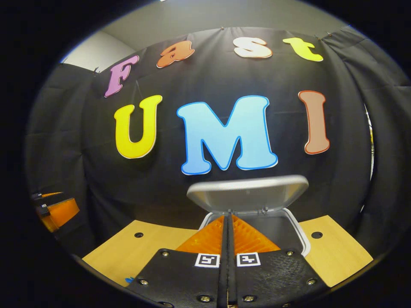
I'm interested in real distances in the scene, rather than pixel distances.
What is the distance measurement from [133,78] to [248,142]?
0.725 metres

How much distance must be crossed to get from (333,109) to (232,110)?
46.7 cm

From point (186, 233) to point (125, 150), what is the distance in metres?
0.524

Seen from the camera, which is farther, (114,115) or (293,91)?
(114,115)

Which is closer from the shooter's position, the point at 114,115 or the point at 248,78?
the point at 248,78

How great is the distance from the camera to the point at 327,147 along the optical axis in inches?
15.76

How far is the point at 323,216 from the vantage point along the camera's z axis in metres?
0.424

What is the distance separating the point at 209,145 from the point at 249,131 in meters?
0.149

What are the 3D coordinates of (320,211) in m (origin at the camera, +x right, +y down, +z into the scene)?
(0.535, 0.315, 0.430)

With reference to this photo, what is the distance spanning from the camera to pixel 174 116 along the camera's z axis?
1.702ft

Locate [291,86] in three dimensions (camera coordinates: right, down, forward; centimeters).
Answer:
(33.2, -31.6, 41.1)

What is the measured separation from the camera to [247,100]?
44.9cm

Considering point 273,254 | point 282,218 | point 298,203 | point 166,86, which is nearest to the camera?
point 273,254

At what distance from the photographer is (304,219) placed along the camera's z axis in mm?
450

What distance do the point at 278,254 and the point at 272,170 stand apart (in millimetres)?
442

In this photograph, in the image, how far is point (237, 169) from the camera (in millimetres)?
463

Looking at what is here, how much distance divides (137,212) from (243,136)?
2.275ft

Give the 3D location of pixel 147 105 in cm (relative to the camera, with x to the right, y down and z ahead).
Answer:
(-27.0, -24.4, 54.3)

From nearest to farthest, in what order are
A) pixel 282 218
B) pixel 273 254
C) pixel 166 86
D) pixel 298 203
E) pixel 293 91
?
1. pixel 273 254
2. pixel 282 218
3. pixel 293 91
4. pixel 298 203
5. pixel 166 86

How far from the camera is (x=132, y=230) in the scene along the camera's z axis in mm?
557

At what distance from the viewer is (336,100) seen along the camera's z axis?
359 millimetres

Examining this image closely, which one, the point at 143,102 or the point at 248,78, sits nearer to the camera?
the point at 248,78

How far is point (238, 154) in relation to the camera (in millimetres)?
455
